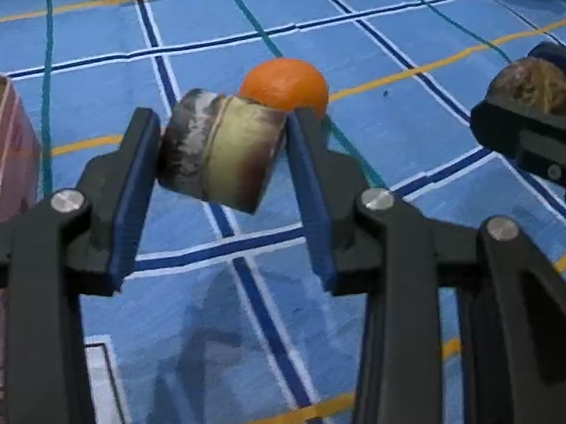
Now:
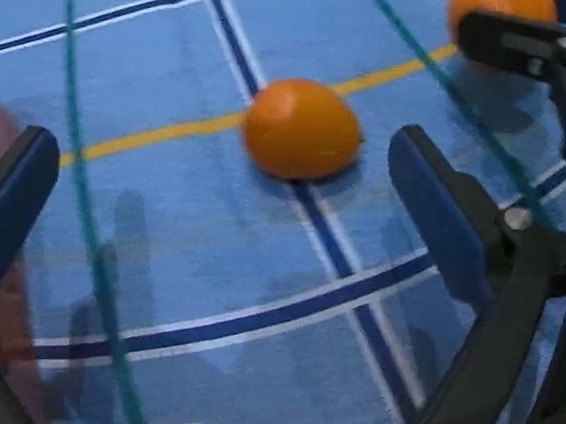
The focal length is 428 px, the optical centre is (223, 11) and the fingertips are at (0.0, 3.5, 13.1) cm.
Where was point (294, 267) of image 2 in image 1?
[190, 228]
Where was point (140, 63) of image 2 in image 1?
[95, 96]
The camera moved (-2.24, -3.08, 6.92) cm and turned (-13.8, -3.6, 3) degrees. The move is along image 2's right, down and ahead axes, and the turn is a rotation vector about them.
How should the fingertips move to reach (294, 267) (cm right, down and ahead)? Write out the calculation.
Same point in image 1: (190, 228)
Lens distortion: too large to triangulate
Estimated depth: about 12.0 cm
Right of the camera: about 2.3 cm
Down from the camera: about 8.3 cm
From the fingertips = (right, down, depth) - fingertips = (2.3, 8.3, 12.0) - (0.0, 3.5, 13.1) = (2.3, 4.8, -1.1) cm
Between the fingers? no
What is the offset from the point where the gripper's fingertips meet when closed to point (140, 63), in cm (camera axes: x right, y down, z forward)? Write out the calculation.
Same point in image 1: (95, 96)
Lens distortion: small
Corrected for the turn = (95, 96) rotated by (13.8, 3.6, -3) degrees = (128, -3)
Disparity in y = -3 - 63 = -66 px
Pixels from centre = -3 - 11 = -14 px
Depth = (focal length * move down - pixels from centre * move ahead) / disparity = (428 * (-3.08) - (-14) * 6.92) / (-66) = (-1318.24 - (-96.88)) / (-66) = -1221.36 / (-66) = 18.5 cm
Right of the camera = (x - centre x) * depth / focal length = (140 - 223) * 18.5 / 428 = -3.6 cm
Down from the camera = (y - centre y) * depth / focal length = (63 - 11) * 18.5 / 428 = 2.2 cm
From the fingertips = (right, down, depth) - fingertips = (-3.6, 2.2, 18.5) - (0.0, 3.5, 13.1) = (-3.6, -1.3, 5.4) cm
Between the fingers? no
